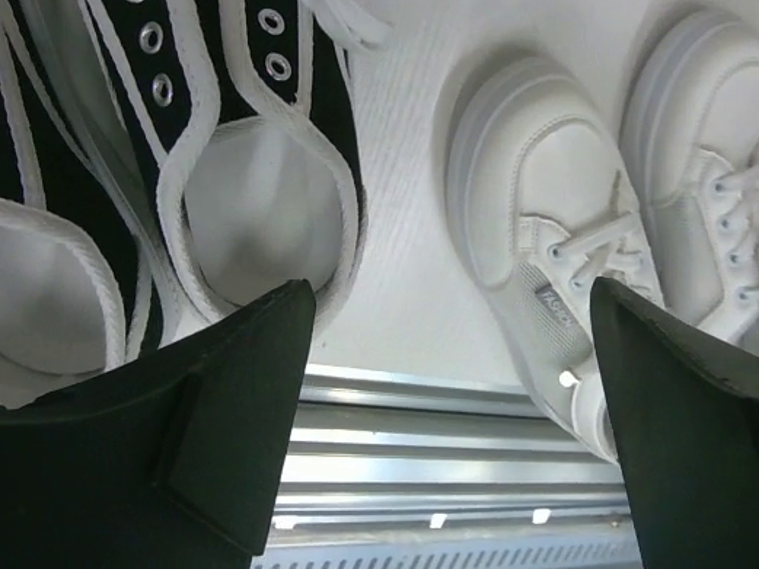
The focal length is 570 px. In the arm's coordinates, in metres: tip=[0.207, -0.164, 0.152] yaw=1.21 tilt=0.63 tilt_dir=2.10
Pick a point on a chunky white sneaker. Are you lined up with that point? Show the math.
Chunky white sneaker: pixel (544, 213)
Going straight down, the gripper lands at: (368, 202)
Error right in the picture ≈ 0.084 m
Error up in the picture ≈ -0.022 m
Picture right, in the arm's axes = (cos(yaw), sin(yaw)) = (cos(1.21), sin(1.21)) = (0.353, 0.936)
Picture up, in the arm's axes = (-sin(yaw), cos(yaw)) = (-0.936, 0.353)
Move = error right × picture right + error up × picture up = 0.084 × (0.353, 0.936) + (-0.022) × (-0.936, 0.353) = (0.050, 0.071) m
Goal = tip + move = (0.207, -0.164) + (0.050, 0.071) = (0.257, -0.093) m
Length of the move = √(0.050² + 0.071²) = 0.087 m
Lined up (within 0.02 m)? 0.087 ≥ 0.02, so no
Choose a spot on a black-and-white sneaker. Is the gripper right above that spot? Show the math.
Black-and-white sneaker: pixel (223, 19)
Going straight down, the gripper lands at: (368, 202)
Error right in the picture ≈ -0.041 m
Error up in the picture ≈ 0.067 m
Picture right, in the arm's axes = (cos(yaw), sin(yaw)) = (cos(1.21), sin(1.21)) = (0.353, 0.936)
Picture up, in the arm's axes = (-sin(yaw), cos(yaw)) = (-0.936, 0.353)
Move = error right × picture right + error up × picture up = -0.041 × (0.353, 0.936) + 0.067 × (-0.936, 0.353) = (-0.077, -0.015) m
Goal = tip + move = (0.207, -0.164) + (-0.077, -0.015) = (0.130, -0.179) m
Length of the move = √((-0.077)² + (-0.015)²) = 0.078 m
Lined up (within 0.02 m)? 0.078 ≥ 0.02, so no
